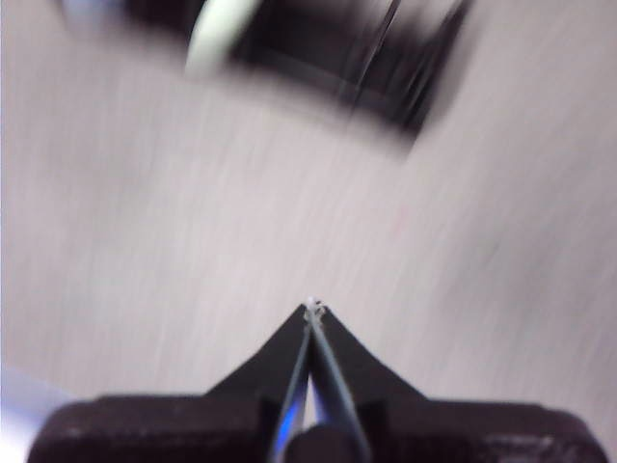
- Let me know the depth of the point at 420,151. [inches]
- 17.2 in.
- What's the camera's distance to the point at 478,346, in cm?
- 38.3 cm.
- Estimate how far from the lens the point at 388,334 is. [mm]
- 386 mm.
